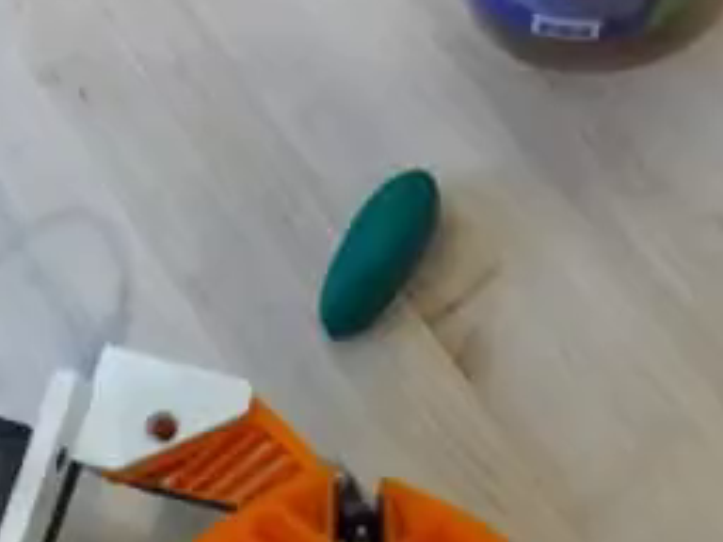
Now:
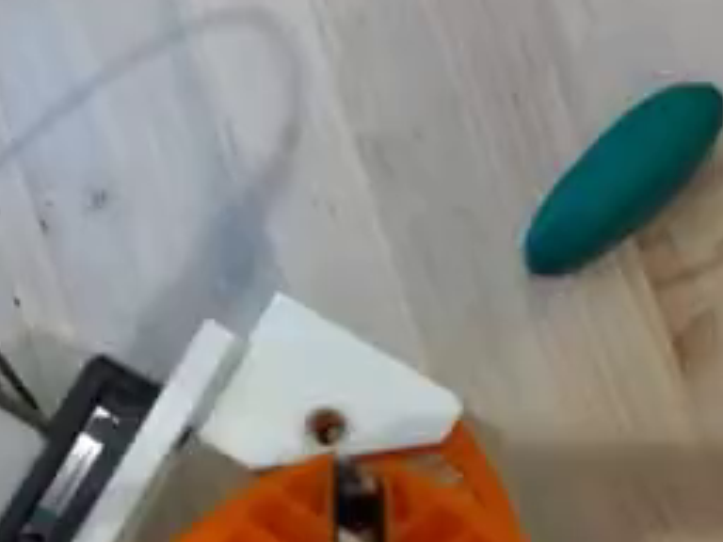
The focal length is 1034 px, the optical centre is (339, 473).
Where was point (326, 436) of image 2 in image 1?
[164, 434]
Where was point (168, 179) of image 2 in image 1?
[36, 348]
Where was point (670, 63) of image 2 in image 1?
[387, 164]
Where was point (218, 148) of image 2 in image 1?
[70, 314]
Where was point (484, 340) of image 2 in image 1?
[312, 400]
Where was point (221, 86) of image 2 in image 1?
[61, 269]
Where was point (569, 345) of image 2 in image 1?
[377, 385]
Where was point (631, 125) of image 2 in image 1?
[368, 211]
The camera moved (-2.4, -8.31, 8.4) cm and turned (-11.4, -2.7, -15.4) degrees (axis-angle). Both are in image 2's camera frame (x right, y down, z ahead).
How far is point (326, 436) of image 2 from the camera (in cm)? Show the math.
In image 1: (164, 434)
Lens distortion: small
Corrected for the turn = (164, 434) rotated by (11.4, 2.7, 15.4) degrees = (254, 187)
Disparity in y = 187 - 436 = -249 px
Pixels from centre = 187 - 473 = -286 px
Depth = (focal length * move down - pixels from centre * move ahead) / disparity = (1034 * (-8.31) - (-286) * 8.4) / (-249) = (-8592.54 - (-2402.4)) / (-249) = -6190.14 / (-249) = 24.9 cm
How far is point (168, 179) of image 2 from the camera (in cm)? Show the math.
In image 1: (36, 348)
Lens distortion: small
Corrected for the turn = (36, 348) rotated by (11.4, 2.7, 15.4) degrees = (147, 62)
Disparity in y = 62 - 179 = -117 px
Pixels from centre = 62 - 473 = -411 px
Depth = (focal length * move down - pixels from centre * move ahead) / disparity = (1034 * (-8.31) - (-411) * 8.4) / (-117) = (-8592.54 - (-3452.4)) / (-117) = -5140.14 / (-117) = 43.9 cm
